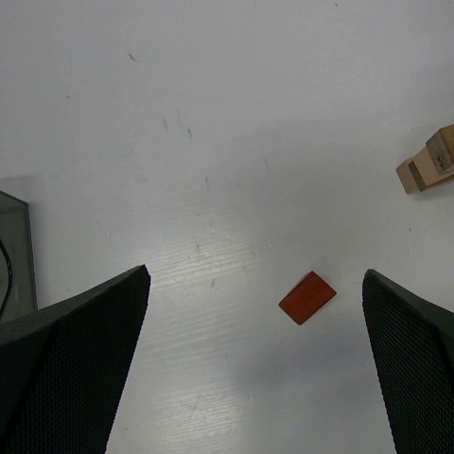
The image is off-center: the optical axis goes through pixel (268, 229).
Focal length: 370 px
1. Tell me the x, y and z of the reddish-brown wedge as seen from the camera, in cm, with x forward, y left, z up.
[34.0, -3.6, -6.2]
2. Position of the tower w.r.t. the fingertips, camera axes x forward, y left, z up, in cm.
[14.2, -14.6, 7.5]
